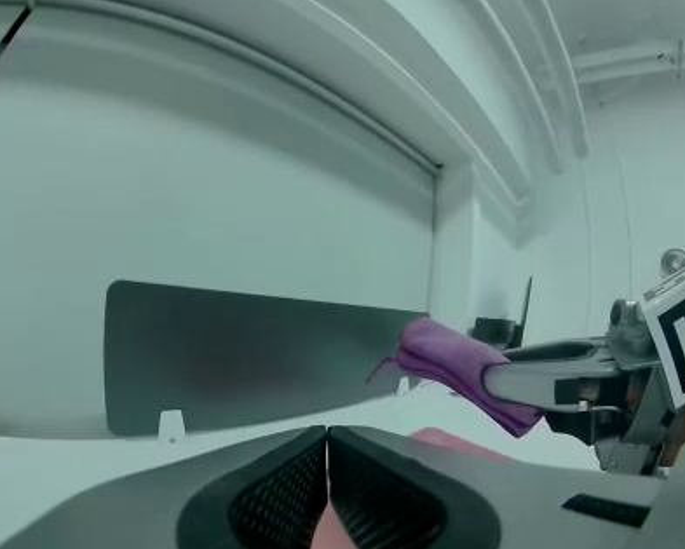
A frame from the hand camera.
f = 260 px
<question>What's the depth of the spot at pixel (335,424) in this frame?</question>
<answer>About 482 millimetres.</answer>
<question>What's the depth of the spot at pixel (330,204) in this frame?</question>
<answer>About 881 millimetres.</answer>
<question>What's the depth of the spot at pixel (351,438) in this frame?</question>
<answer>About 90 millimetres.</answer>
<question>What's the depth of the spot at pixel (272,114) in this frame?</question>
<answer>About 740 millimetres.</answer>
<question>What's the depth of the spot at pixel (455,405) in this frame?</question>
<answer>About 659 millimetres.</answer>
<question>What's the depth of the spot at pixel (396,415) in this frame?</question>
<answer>About 562 millimetres.</answer>
